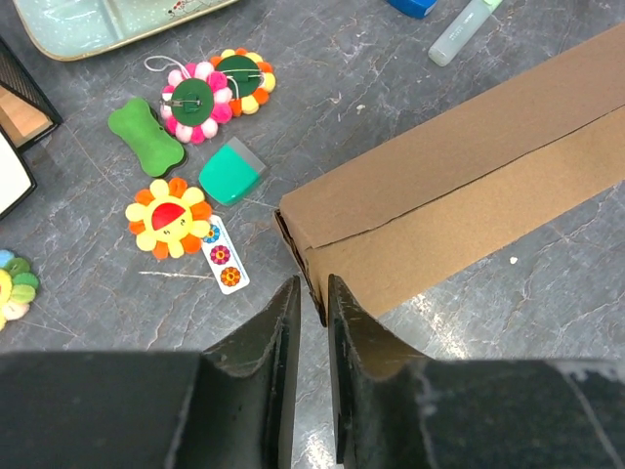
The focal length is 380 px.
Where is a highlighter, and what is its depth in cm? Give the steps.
Location: (443, 58)
Opposite edges: (455, 19), (473, 35)
Apparent span = √((473 - 455)² + (35 - 19)²) = 24 px
Physical span ≈ 2.3 cm
Distance = focal length × physical span / apparent span = 380 × 2.3 / 24 = 36.4 cm
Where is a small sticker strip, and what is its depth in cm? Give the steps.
Location: (218, 248)
Opposite edges: (209, 230), (237, 289)
Apparent span = √((237 - 209)² + (289 - 230)²) = 65 px
Physical span ≈ 5.9 cm
Distance = focal length × physical span / apparent span = 380 × 5.9 / 65 = 34.5 cm
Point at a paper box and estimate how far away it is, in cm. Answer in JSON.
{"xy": [465, 183], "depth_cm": 16.4}
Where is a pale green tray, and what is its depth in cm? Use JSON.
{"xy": [70, 29], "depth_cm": 35.2}
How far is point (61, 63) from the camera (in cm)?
35.9
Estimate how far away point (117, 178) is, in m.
0.349
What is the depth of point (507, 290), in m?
0.351
